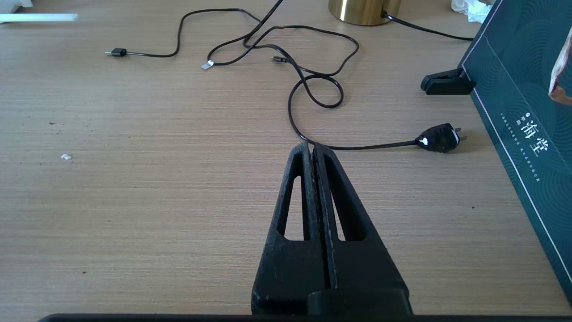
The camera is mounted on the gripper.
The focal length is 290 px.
Q1. what depth is the point at (505, 168) at
In inches, please. Digits only.
A1. 13.0

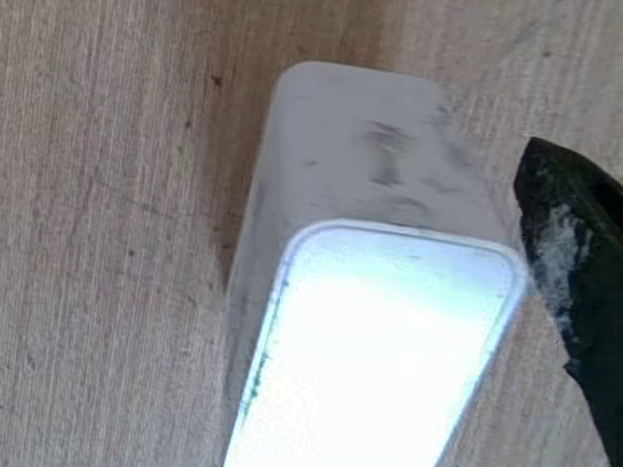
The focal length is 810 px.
Q2. what depth is the point at (66, 188) at
In inches, please. Digits only.
A2. 6.0

